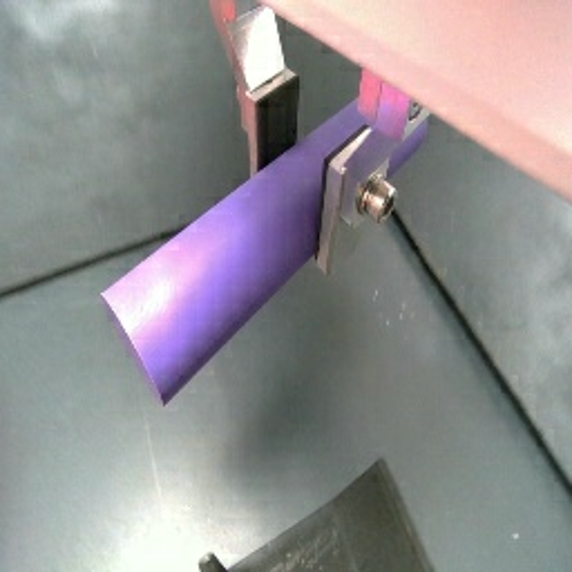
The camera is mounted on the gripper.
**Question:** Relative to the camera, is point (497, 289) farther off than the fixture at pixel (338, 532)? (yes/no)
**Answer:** yes

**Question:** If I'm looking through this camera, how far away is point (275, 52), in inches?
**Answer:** 4.8 inches

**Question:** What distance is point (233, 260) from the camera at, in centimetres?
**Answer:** 10.6 centimetres

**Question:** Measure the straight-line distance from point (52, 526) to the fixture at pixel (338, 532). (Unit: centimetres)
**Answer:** 17.6 centimetres

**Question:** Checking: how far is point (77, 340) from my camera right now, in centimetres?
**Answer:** 27.0 centimetres

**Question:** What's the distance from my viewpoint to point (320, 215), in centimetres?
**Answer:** 12.5 centimetres

